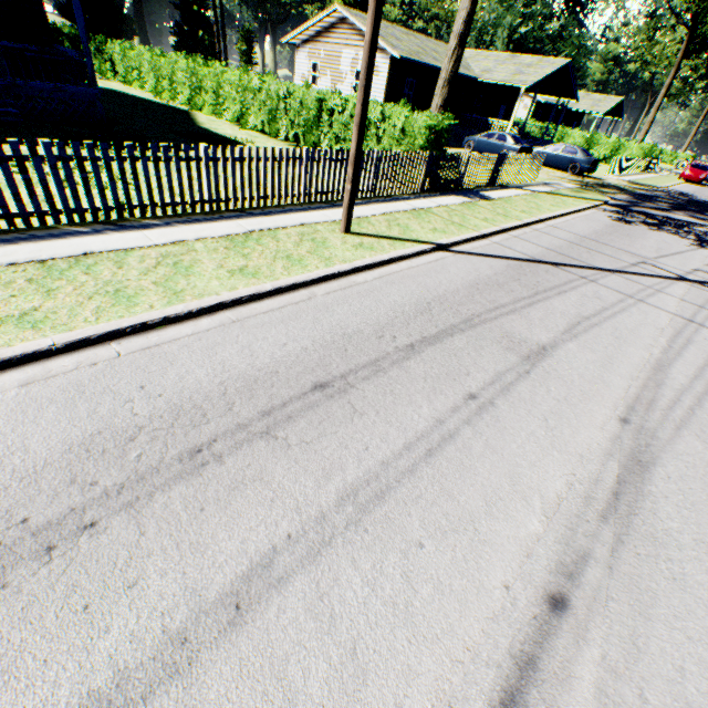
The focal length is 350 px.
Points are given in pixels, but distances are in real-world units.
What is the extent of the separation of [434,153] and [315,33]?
2365 centimetres

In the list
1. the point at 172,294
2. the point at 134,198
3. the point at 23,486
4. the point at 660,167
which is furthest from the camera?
the point at 660,167

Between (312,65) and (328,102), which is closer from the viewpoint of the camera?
(328,102)

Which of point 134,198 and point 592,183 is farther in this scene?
point 592,183

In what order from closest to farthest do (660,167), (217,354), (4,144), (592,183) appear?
1. (217,354)
2. (4,144)
3. (592,183)
4. (660,167)

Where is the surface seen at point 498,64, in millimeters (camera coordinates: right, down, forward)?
(12113, -24273, 29703)

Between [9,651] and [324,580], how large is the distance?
1.73 m

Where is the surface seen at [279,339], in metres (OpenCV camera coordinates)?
(-0.95, -0.19, 4.50)

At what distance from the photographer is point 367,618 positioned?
7.44 feet

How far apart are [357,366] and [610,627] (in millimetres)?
3061

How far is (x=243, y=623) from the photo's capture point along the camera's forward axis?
7.07 ft

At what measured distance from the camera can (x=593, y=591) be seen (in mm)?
2604

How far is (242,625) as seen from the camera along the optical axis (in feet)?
7.04

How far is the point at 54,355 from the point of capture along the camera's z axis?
3.70 metres

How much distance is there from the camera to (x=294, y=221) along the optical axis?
780cm

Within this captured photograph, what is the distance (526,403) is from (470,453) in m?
1.22

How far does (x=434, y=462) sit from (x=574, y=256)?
339 inches

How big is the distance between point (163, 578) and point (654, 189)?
111 ft

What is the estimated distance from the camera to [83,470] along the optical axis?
277 cm

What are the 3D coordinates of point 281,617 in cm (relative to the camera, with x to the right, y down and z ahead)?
(-45, 164, 221)

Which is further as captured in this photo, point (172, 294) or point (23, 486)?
point (172, 294)

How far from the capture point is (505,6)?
2507 inches

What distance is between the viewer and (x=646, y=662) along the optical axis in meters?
2.30
